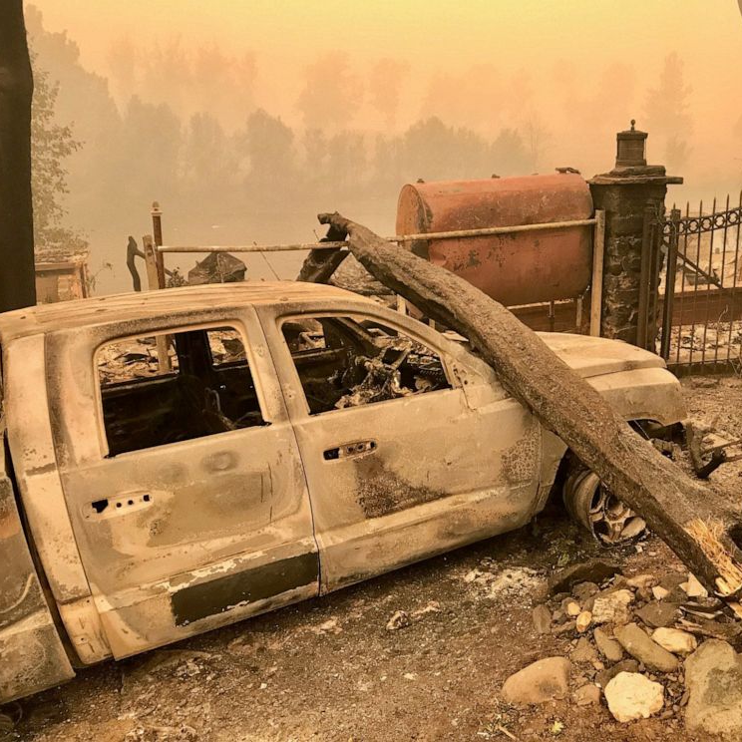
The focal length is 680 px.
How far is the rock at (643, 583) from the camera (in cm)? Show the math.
Opposite edges: (627, 586), (656, 578)
True size ≈ 16.5 cm
Size in the image = √((656 − 627)² + (586 − 578)²) = 30 px
Depth = focal length × true size ÷ size in the image = 680 × 16.5 ÷ 30 = 374.0 cm
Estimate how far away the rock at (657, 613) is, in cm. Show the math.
Opposite edges: (635, 614), (677, 606)
True size ≈ 21.1 cm
Size in the image = √((677 − 635)² + (614 − 606)²) = 43 px
Depth = focal length × true size ÷ size in the image = 680 × 21.1 ÷ 43 = 333.7 cm
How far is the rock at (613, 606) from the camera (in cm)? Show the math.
Opposite edges: (592, 607), (631, 607)
True size ≈ 20.0 cm
Size in the image = 631 − 592 = 39 px
Depth = focal length × true size ÷ size in the image = 680 × 20.0 ÷ 39 = 348.7 cm
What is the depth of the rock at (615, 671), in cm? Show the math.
Opposite edges: (597, 681), (637, 662)
True size ≈ 20.3 cm
Size in the image = √((637 − 597)² + (681 − 662)²) = 44 px
Depth = focal length × true size ÷ size in the image = 680 × 20.3 ÷ 44 = 313.7 cm
